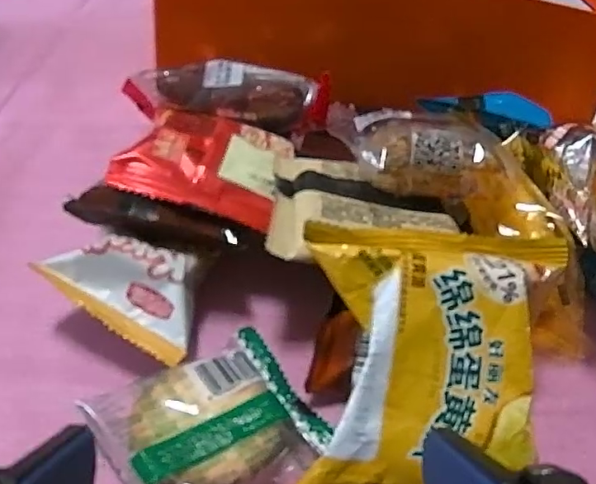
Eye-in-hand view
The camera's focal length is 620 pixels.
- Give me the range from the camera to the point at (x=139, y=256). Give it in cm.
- 22.9 centimeters
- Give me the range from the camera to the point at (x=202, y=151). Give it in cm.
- 25.8 centimeters
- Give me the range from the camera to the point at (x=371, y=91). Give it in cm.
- 36.3 centimeters
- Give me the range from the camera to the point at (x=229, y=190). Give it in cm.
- 25.1 centimeters
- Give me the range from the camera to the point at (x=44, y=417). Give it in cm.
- 20.9 centimeters
